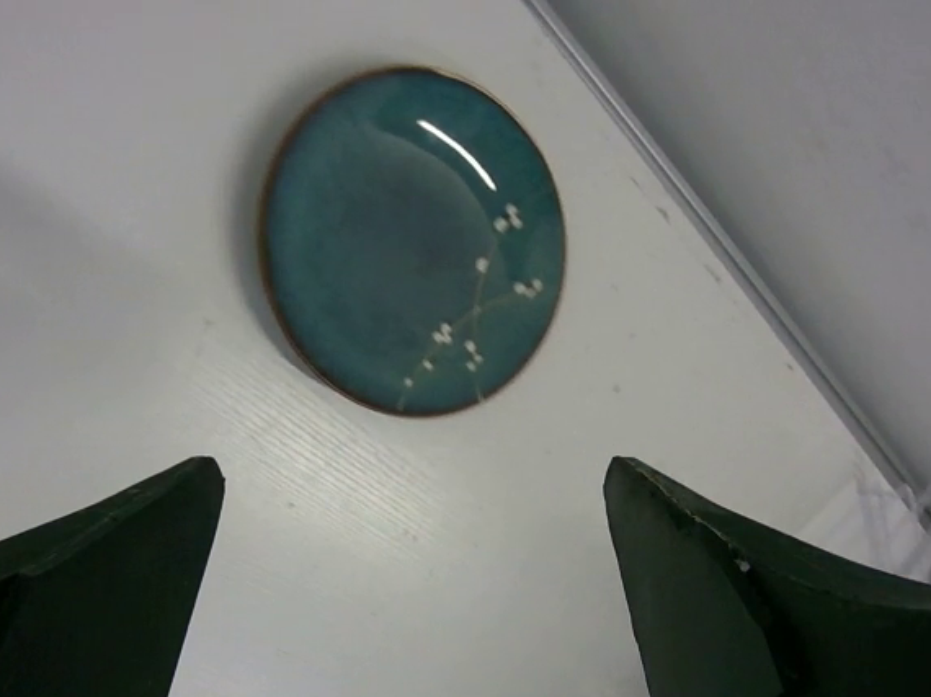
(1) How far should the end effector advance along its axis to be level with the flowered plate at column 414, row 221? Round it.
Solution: 0.26 metres
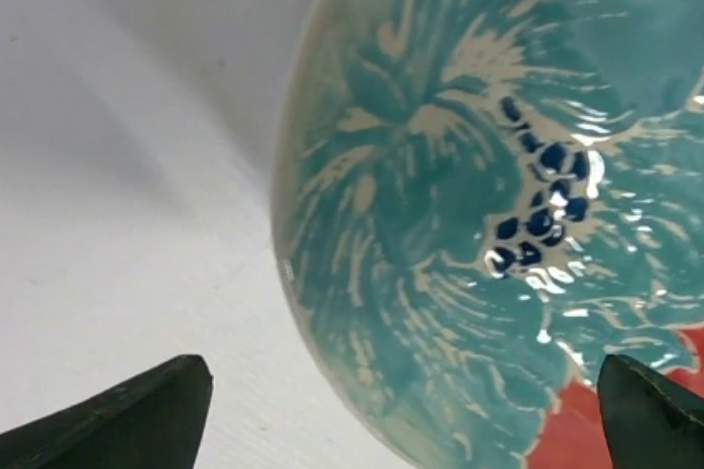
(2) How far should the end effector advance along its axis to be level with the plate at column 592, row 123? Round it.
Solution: 0.05 metres
